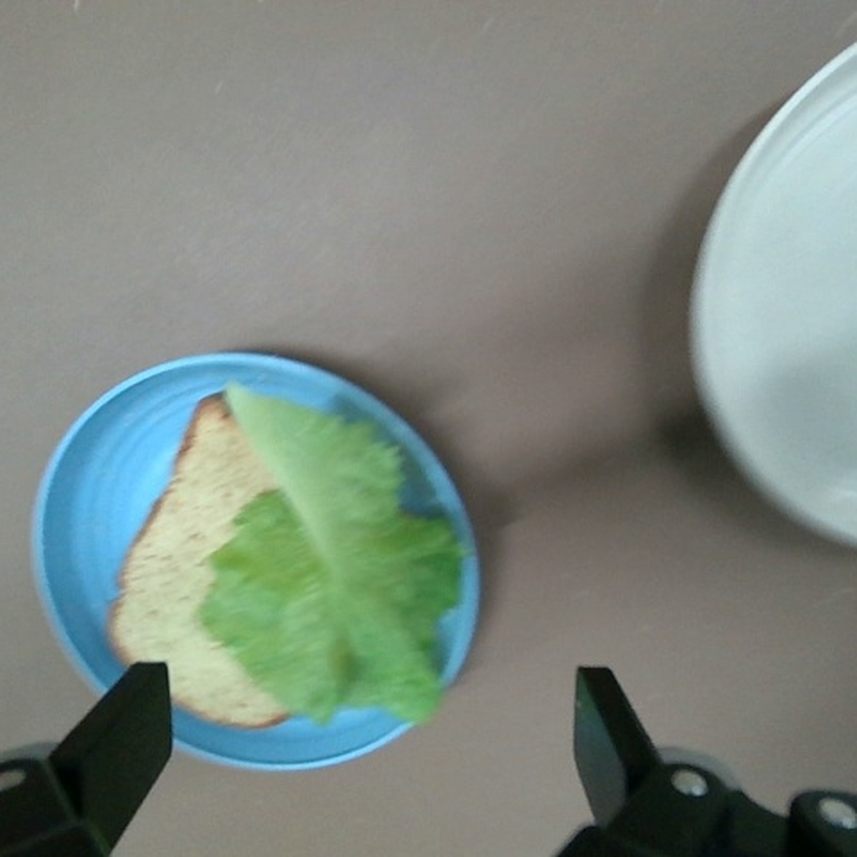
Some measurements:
Nearer to the end effector: the plate at column 100, row 491 or the bread at column 179, row 552?
the bread
Is the tool tip left of the lettuce at column 331, row 581? Reply YES or NO.
NO
Estimate depth: the lettuce at column 331, row 581. A rough figure will do.
0.27 m
